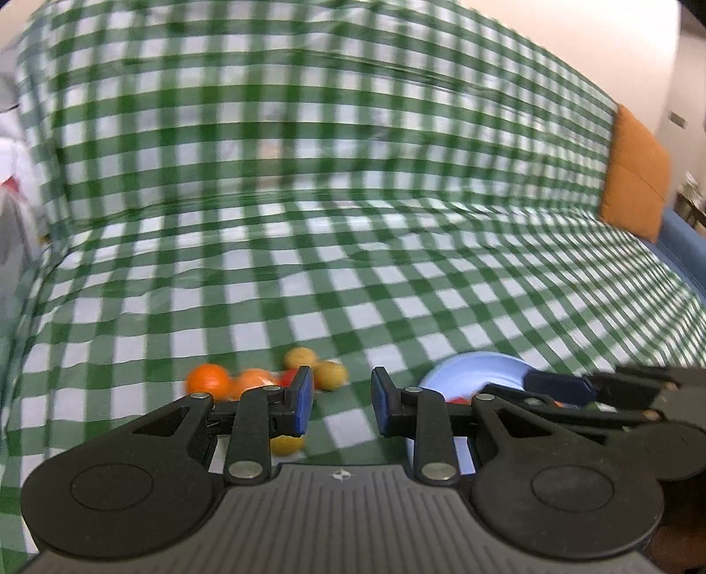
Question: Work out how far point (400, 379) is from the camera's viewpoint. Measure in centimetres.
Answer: 30.2 centimetres.

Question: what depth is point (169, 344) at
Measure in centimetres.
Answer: 27.9 centimetres.

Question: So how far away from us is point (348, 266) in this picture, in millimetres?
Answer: 408 millimetres.

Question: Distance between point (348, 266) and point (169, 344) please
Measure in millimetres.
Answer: 230 millimetres.

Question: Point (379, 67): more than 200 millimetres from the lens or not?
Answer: Yes.

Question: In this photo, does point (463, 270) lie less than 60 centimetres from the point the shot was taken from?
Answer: Yes.

